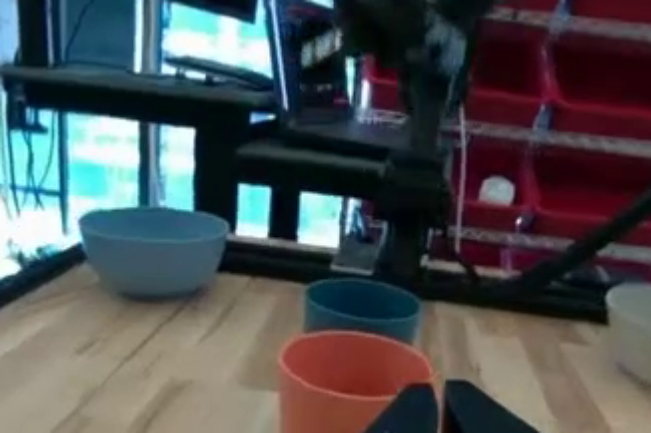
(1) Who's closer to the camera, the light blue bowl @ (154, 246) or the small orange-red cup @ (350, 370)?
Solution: small orange-red cup
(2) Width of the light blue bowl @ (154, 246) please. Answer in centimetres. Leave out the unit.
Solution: 13.1
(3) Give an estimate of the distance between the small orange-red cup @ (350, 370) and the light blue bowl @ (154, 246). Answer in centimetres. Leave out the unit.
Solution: 28.7
